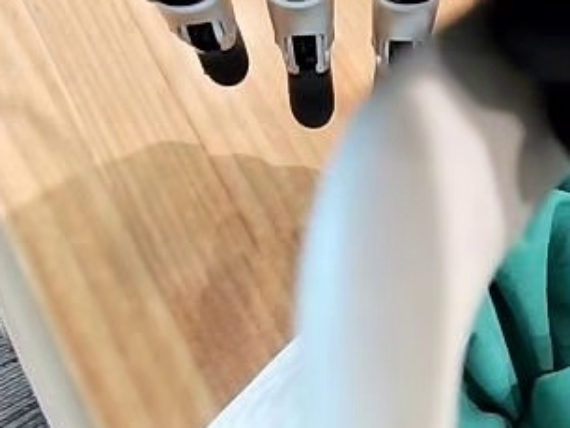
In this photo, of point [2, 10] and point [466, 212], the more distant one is point [2, 10].
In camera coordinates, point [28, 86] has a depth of 22.9 centimetres.
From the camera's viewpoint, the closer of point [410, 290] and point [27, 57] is point [410, 290].
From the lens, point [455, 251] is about 6.8 centimetres away.
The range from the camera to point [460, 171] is 6.6 centimetres.
